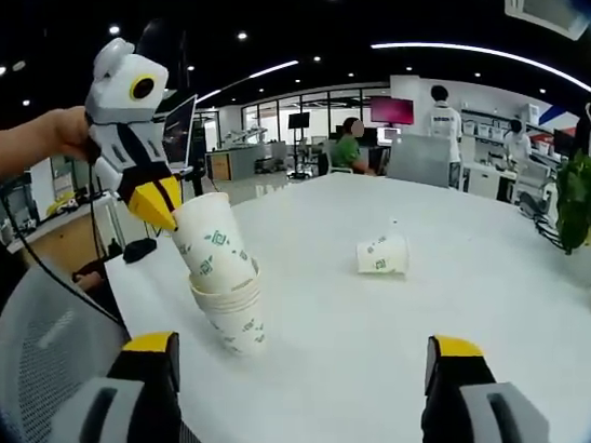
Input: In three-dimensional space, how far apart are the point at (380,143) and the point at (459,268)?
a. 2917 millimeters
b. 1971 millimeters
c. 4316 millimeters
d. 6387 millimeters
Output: a
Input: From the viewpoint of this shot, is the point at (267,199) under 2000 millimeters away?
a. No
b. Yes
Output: b
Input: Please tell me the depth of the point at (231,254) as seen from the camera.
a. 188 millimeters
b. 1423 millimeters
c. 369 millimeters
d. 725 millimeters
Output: a
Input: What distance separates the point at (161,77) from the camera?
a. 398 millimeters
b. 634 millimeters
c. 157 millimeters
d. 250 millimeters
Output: c
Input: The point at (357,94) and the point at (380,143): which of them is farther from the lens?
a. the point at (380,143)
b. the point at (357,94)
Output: b
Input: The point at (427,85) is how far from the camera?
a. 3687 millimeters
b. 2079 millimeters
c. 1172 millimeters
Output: a
